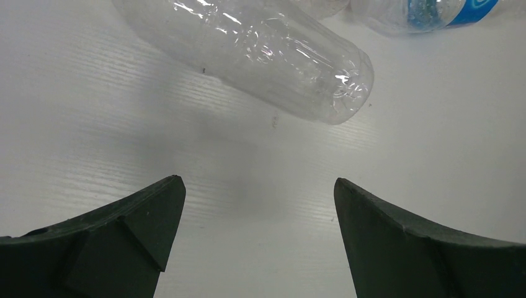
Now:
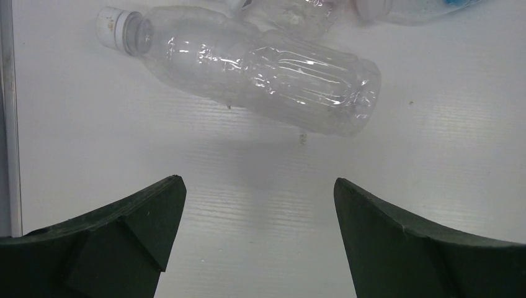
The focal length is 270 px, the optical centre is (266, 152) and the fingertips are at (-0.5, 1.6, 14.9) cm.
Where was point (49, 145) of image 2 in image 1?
out of view
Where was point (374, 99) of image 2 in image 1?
[366, 91]
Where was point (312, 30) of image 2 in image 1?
[323, 10]
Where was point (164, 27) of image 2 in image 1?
out of view
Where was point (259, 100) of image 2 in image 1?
[253, 72]
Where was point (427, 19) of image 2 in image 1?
[395, 33]
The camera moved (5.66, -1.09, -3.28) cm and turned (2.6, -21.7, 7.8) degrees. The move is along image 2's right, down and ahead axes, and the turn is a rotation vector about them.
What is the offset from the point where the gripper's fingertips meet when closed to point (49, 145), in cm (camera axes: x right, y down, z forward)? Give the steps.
Same point in image 1: out of view, so can't triangulate
Estimated depth: about 25.1 cm
Right of the camera: about -20.5 cm
Down from the camera: about -0.6 cm
From the fingertips = (right, down, depth) - fingertips = (-20.5, -0.6, 25.1) - (-0.5, 1.6, 14.9) = (-20.0, -2.2, 10.2) cm
Is that point where the fingertips would close? no
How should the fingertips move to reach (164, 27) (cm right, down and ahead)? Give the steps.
Same point in image 1: out of view, so can't triangulate
Estimated depth: about 21.1 cm
Right of the camera = (x - centre x) * depth / focal length = (164 - 266) * 21.1 / 270 = -8.0 cm
Down from the camera = (y - centre y) * depth / focal length = (27 - 152) * 21.1 / 270 = -9.8 cm
From the fingertips = (right, down, depth) - fingertips = (-8.0, -9.8, 21.1) - (-0.5, 1.6, 14.9) = (-7.5, -11.4, 6.2) cm
Is that point where the fingertips would close? no
